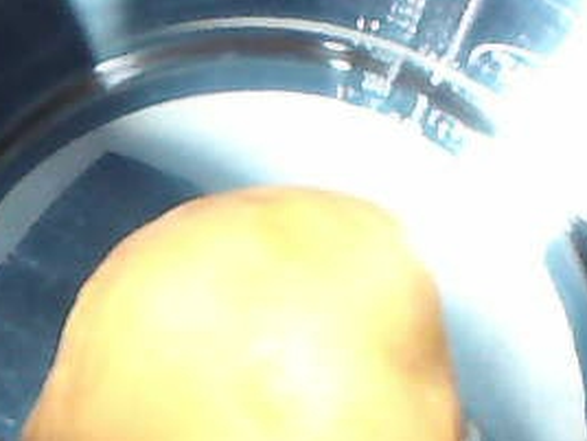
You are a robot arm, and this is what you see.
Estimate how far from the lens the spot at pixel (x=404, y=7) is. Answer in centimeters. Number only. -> 17.4
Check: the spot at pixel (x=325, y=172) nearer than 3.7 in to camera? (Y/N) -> N
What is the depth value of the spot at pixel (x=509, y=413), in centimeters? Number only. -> 17.7
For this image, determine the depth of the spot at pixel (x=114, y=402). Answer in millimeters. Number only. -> 111
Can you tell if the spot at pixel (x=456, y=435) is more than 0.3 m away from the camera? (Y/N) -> N
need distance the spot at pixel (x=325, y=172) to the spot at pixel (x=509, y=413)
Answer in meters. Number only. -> 0.054
